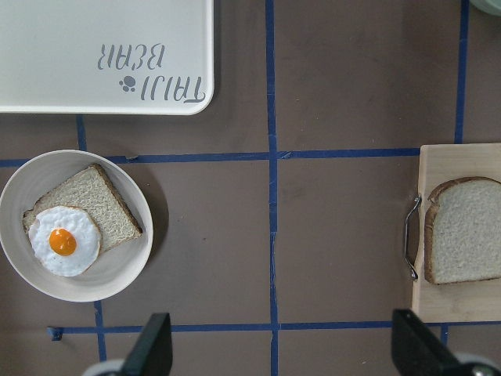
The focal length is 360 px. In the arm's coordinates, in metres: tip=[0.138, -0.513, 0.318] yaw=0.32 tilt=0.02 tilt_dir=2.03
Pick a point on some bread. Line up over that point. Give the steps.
Bread: at (463, 215)
Where the gripper would land: (262, 209)
Error right in the image: about 0.251 m
Error up in the image: about -0.008 m
Image right, in the arm's axes = (cos(yaw), sin(yaw)) = (cos(0.32), sin(0.32)) = (0.949, 0.315)
Image up, in the arm's axes = (-sin(yaw), cos(yaw)) = (-0.315, 0.949)
Move = error right * image right + error up * image up = 0.251 * (0.949, 0.315) + (-0.008) * (-0.315, 0.949) = (0.241, 0.071) m
New position = tip + move = (0.138, -0.513) + (0.241, 0.071) = (0.379, -0.442) m
Distance to move = sqrt(0.241^2 + 0.071^2) = 0.251 m
Lined up before moving (within 0.02 m)? 0.251 >= 0.02, so no
